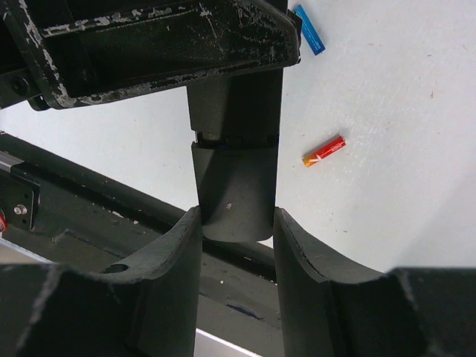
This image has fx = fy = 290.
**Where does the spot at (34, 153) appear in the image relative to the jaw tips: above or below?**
above

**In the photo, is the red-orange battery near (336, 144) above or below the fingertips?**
above

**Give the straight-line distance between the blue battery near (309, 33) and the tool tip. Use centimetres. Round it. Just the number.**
18

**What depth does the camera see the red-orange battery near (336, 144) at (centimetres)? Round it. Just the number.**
27

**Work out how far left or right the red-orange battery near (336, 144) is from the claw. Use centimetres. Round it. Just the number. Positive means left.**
-9

